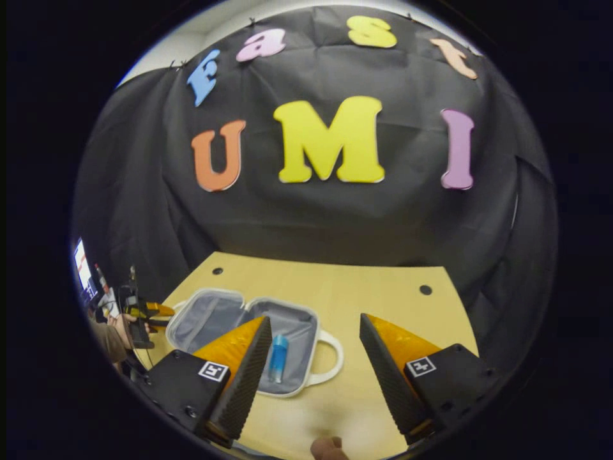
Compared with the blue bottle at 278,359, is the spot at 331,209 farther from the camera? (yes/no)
Yes
